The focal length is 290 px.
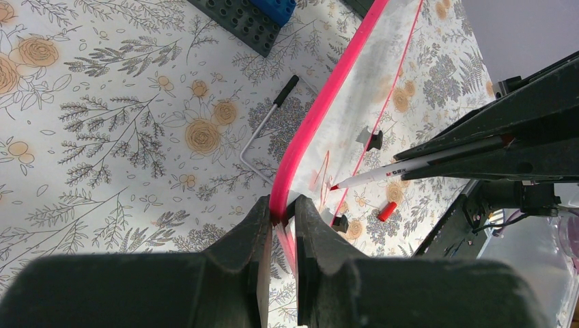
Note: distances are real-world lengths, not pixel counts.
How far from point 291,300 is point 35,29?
38.5cm

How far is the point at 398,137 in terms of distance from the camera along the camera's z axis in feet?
1.684

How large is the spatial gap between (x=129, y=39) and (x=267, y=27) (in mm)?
165

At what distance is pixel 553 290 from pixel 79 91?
3.705 ft

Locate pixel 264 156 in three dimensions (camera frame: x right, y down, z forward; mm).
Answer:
(-33, -14, 368)

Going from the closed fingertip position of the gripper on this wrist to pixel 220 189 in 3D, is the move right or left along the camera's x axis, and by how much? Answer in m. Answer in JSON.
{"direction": "left", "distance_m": 0.078}

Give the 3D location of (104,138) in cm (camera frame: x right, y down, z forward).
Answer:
(-17.9, -2.8, 27.9)

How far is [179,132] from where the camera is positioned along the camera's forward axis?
0.316m

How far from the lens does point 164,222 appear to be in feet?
0.982

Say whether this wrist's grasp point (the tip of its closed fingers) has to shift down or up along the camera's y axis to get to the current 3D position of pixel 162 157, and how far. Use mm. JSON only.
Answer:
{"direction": "up", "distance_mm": 29}

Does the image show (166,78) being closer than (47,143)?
No

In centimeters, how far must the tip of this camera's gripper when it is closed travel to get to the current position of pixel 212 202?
19.9

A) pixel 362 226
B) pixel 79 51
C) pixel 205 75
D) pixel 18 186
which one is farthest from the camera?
pixel 362 226

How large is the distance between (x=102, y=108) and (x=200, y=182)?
0.386 feet

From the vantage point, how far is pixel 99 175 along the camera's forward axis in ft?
0.897

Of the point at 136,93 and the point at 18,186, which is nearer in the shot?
the point at 18,186

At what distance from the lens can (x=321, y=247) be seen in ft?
0.269

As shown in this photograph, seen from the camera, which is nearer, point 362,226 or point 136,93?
point 136,93

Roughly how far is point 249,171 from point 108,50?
0.191m

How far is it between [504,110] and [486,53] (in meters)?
0.766

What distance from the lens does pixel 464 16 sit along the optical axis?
0.694 meters

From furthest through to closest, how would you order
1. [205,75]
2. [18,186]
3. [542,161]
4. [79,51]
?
[205,75] → [79,51] → [18,186] → [542,161]

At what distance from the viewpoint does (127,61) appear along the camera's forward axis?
0.296 meters

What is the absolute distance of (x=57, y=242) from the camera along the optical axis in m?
0.252

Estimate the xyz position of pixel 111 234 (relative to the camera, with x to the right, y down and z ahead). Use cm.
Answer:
(-16.9, 6.3, 27.4)

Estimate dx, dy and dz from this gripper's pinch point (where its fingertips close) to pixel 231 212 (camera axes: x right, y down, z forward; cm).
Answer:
(-6.7, 3.4, 18.8)

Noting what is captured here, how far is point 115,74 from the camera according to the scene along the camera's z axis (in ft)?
0.950
